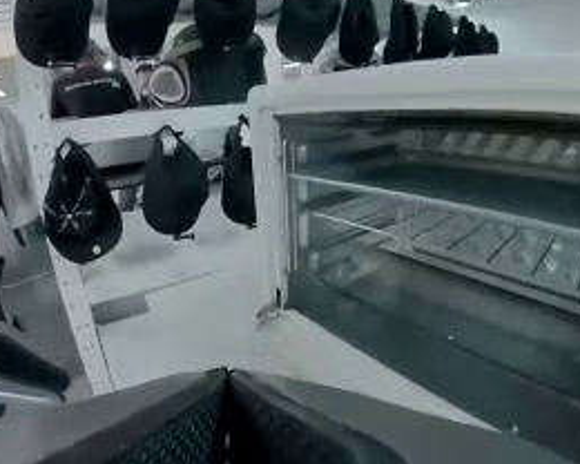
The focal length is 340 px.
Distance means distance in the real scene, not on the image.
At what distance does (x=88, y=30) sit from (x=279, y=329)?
25.55 inches

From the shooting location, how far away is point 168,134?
26.94 inches

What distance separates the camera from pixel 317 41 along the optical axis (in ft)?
2.734

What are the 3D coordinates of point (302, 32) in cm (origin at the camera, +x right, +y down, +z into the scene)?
(4.5, -51.9, 80.4)

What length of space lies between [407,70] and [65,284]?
29.09 inches

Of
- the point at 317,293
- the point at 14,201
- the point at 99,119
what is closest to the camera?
the point at 317,293

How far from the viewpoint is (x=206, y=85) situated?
0.856 metres

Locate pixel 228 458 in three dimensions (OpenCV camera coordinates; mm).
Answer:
(-19, 78, 104)

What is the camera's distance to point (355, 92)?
0.786 feet

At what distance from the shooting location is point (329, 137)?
340 mm

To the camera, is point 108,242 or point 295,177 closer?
point 295,177

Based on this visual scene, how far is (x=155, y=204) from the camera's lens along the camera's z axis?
2.278 ft

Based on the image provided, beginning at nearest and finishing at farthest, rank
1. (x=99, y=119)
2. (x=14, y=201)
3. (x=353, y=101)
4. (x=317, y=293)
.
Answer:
(x=353, y=101)
(x=317, y=293)
(x=99, y=119)
(x=14, y=201)

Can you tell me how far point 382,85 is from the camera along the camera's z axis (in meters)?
0.221

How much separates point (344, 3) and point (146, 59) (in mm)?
662

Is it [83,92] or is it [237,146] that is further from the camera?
[83,92]

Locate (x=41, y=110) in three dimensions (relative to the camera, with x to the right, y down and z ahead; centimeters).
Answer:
(-48.2, -23.7, 52.7)

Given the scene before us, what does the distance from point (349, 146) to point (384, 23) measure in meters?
1.119

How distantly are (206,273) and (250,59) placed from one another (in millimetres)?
636

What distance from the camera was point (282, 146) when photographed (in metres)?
0.323

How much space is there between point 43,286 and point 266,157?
1.677 meters

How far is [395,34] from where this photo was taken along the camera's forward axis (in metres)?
1.063

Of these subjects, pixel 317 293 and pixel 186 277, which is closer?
pixel 317 293
